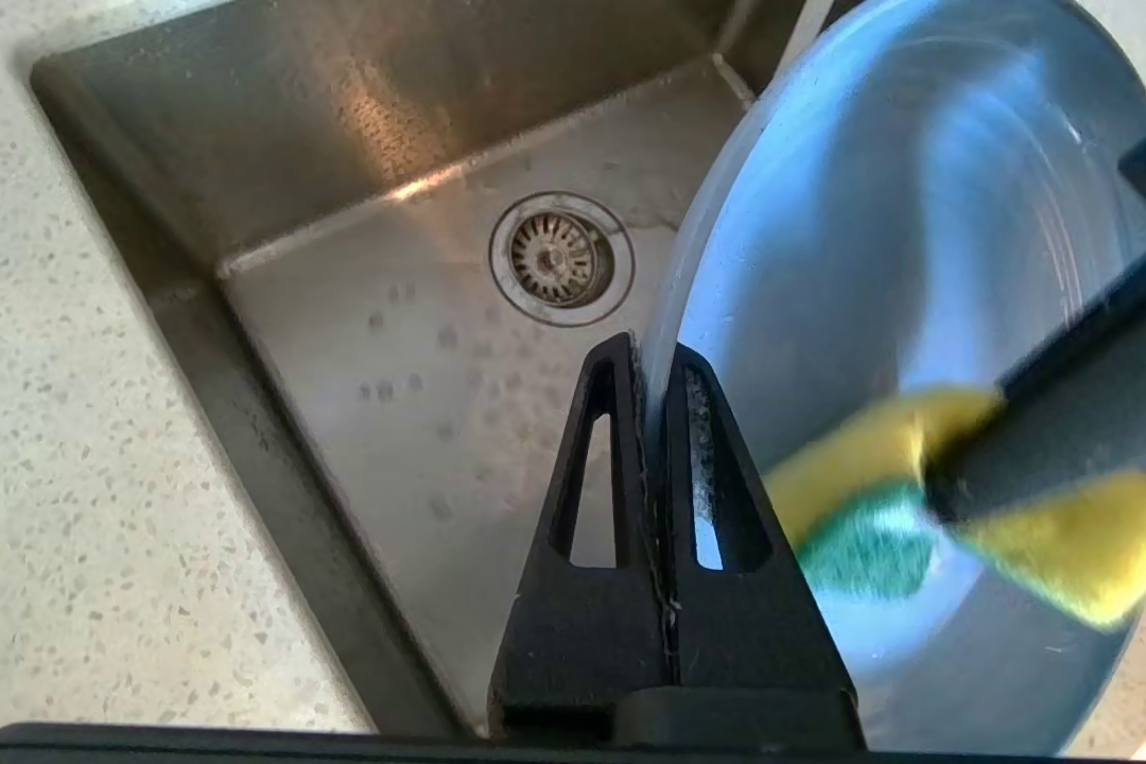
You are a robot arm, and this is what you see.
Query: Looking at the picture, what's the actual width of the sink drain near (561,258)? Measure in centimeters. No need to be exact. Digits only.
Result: 11
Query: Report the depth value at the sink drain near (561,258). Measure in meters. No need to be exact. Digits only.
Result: 0.54
